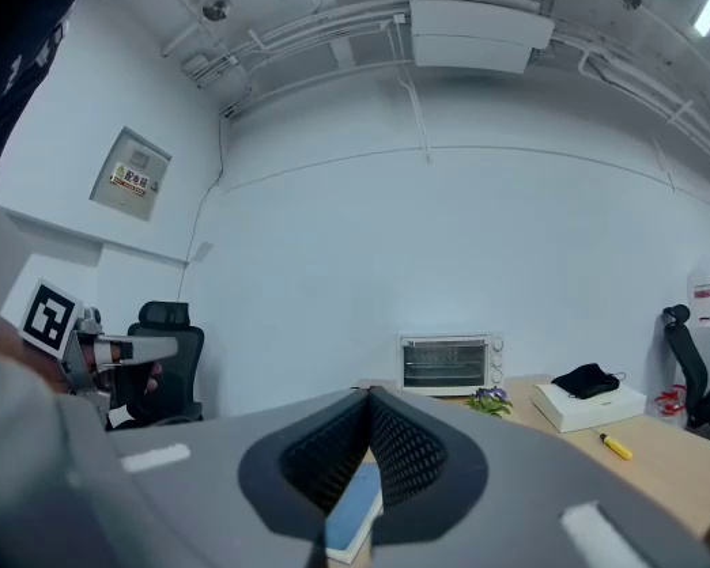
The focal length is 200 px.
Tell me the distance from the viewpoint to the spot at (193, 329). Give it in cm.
The camera is 106.3 cm from the spot at (193, 329).
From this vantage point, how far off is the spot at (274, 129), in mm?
Depth: 1492 mm.
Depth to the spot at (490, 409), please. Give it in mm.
Estimated at 368 mm.
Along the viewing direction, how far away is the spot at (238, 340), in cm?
I'd say 126.1 cm.
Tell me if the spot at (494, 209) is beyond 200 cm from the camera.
No.
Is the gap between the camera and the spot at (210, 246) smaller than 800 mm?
No.
